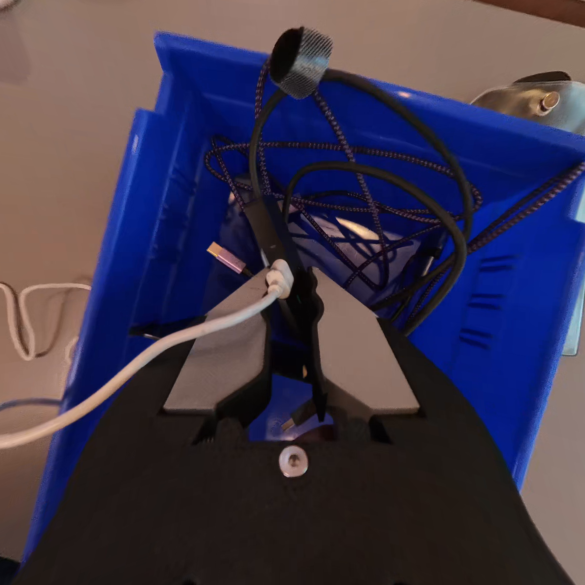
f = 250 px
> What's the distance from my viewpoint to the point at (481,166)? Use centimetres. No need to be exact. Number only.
13
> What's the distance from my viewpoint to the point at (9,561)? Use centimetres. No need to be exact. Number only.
29
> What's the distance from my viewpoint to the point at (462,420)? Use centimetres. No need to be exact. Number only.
6
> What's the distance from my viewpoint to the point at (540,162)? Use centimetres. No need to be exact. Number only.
12
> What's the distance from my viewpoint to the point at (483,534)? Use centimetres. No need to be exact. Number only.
4
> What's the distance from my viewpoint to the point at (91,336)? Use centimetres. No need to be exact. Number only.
12
